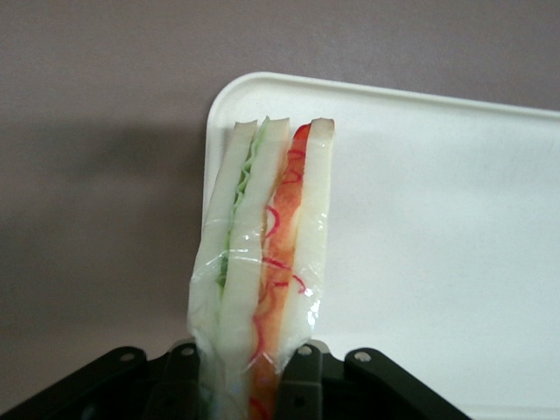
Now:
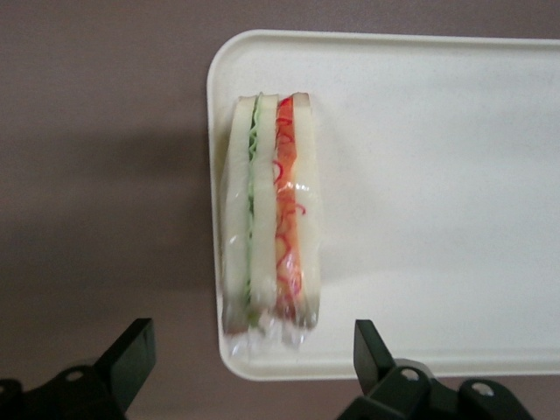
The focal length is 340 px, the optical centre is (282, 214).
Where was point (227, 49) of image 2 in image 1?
[231, 88]
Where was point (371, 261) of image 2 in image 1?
[360, 311]
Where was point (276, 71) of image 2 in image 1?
[280, 113]
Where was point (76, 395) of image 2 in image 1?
on the gripper
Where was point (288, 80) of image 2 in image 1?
[292, 123]
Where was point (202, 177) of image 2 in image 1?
[192, 214]
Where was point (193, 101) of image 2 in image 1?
[191, 135]
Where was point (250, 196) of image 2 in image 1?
moved
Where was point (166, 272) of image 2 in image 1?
[144, 309]
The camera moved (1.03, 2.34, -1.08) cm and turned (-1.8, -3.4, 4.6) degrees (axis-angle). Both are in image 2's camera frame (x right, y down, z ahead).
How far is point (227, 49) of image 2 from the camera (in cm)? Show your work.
In image 1: (231, 88)
Lens distortion: small
Without the rotation = (231, 88) rotated by (1.8, 3.4, -4.6) degrees = (241, 81)
Disparity in y = 81 − 49 = 32 px
Pixels from centre = 81 − 214 = -133 px
Depth = (focal length × move down − pixels from centre × move ahead) / disparity = (340 × 2.34 − (-133) × (-1.08)) / 32 = (795.6 − 143.64) / 32 = 651.96 / 32 = 20.4 cm
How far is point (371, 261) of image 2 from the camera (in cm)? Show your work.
In image 1: (360, 311)
Lens distortion: small
Without the rotation = (360, 311) rotated by (1.8, 3.4, -4.6) degrees = (388, 294)
Disparity in y = 294 − 261 = 33 px
Pixels from centre = 294 − 214 = 80 px
Depth = (focal length × move down − pixels from centre × move ahead) / disparity = (340 × 2.34 − 80 × (-1.08)) / 33 = (795.6 − (-86.4)) / 33 = 882 / 33 = 26.7 cm
